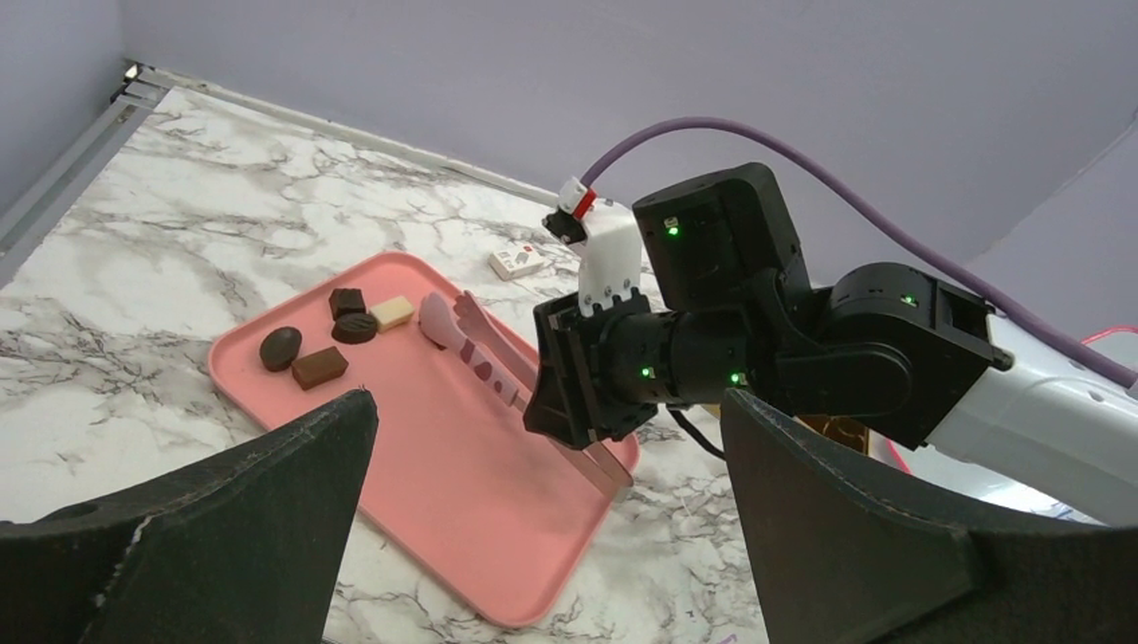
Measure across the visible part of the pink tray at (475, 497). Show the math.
Real span ≈ 31.0 cm
Edges: (293, 299), (582, 552)
Span in the image = √((582 - 293)² + (552 - 299)²) = 384 px
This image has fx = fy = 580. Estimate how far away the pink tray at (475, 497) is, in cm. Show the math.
Distance = focal length × real span / span in the image = 580 × 31.0 / 384 = 46.8 cm
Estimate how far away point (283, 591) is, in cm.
10.0
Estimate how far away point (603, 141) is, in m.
0.737
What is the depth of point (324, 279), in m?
0.505
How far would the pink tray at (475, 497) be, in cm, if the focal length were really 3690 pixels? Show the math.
Distance = focal length × real span / span in the image = 3690 × 31.0 / 384 = 297.9 cm
